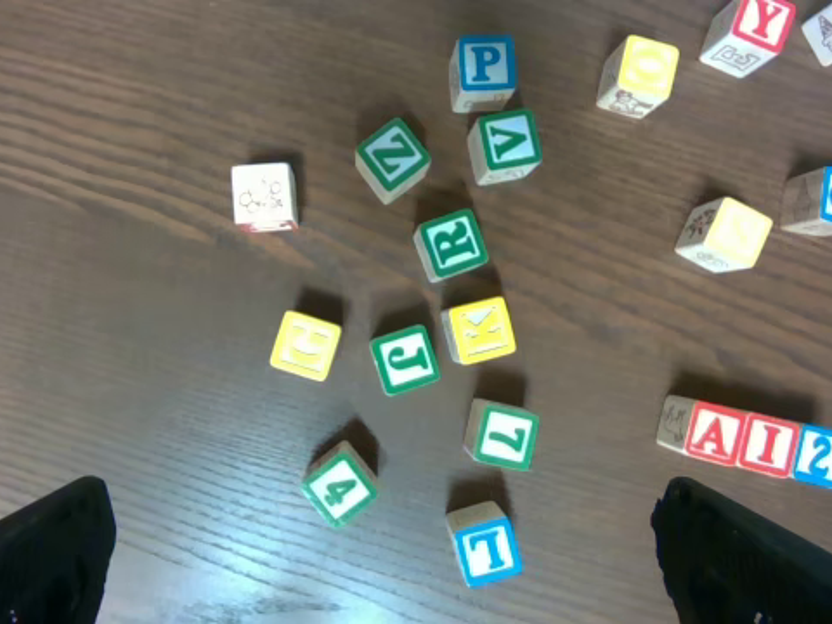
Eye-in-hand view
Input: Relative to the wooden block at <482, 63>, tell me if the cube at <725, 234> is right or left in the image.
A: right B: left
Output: A: right
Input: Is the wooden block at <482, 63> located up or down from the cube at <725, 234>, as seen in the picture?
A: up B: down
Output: A: up
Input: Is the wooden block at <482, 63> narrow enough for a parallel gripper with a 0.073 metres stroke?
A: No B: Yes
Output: B: Yes
